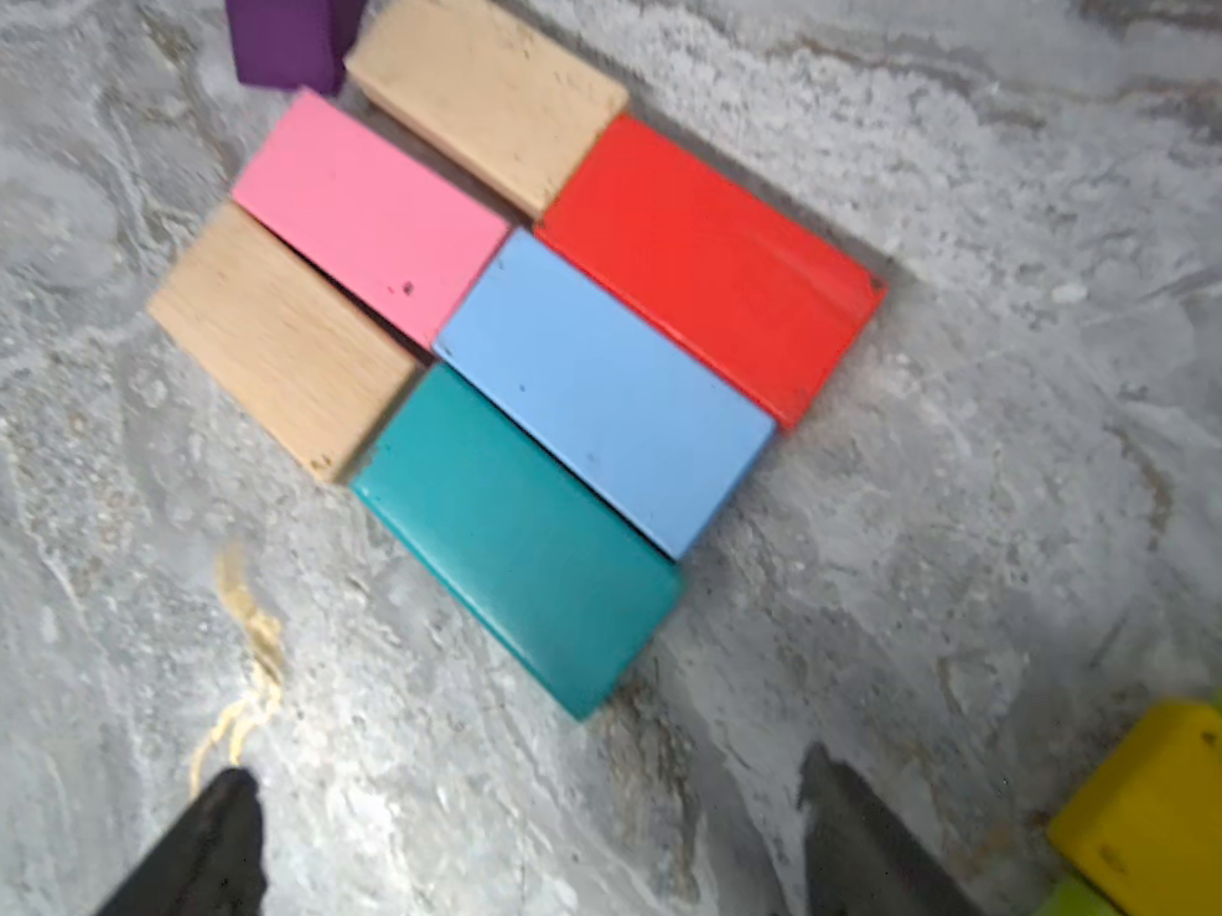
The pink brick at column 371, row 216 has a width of 2.8 centimeters.
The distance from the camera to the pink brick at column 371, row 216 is 17.2 centimeters.
